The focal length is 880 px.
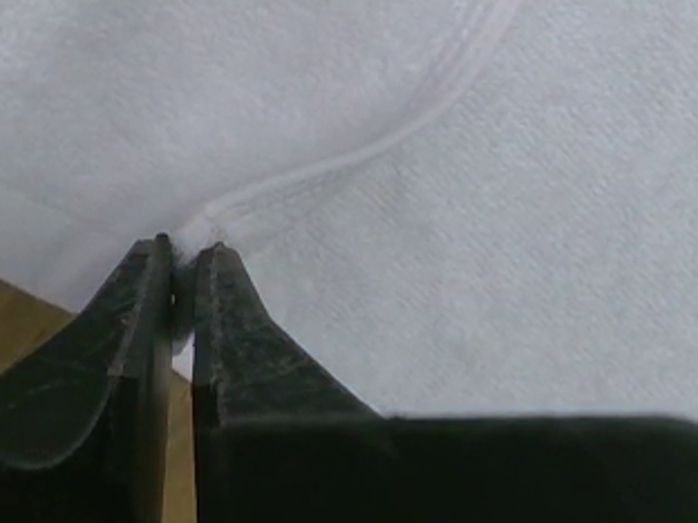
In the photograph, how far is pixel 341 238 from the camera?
19.3cm

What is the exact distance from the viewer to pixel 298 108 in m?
0.18

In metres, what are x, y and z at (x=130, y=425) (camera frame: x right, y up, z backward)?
(-0.020, -0.015, -0.082)

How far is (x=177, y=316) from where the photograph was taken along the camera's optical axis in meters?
0.15

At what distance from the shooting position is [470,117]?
7.30 inches

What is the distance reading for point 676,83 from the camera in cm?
19.1

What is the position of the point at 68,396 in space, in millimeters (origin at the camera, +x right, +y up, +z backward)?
(-27, -13, -82)

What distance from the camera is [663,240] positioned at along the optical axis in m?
0.21

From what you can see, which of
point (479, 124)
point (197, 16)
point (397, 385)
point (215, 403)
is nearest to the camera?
point (215, 403)

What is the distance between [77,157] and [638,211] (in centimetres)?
12.2

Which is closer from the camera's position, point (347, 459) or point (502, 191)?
point (347, 459)

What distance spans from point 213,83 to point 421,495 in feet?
0.49

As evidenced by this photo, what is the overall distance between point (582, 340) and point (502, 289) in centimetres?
2.5

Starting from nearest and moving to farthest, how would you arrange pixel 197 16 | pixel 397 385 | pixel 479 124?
1. pixel 197 16
2. pixel 479 124
3. pixel 397 385

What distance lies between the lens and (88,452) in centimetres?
6.5

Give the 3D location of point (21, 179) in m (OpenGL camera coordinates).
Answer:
(-0.067, 0.016, -0.171)

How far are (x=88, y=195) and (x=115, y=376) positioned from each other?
9.6 centimetres

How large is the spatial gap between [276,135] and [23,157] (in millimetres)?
52

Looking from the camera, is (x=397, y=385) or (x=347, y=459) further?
(x=397, y=385)

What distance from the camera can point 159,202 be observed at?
180 millimetres

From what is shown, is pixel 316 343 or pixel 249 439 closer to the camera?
pixel 249 439

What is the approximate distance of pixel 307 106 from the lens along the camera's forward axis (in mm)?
177

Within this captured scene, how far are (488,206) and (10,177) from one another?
10.2 cm
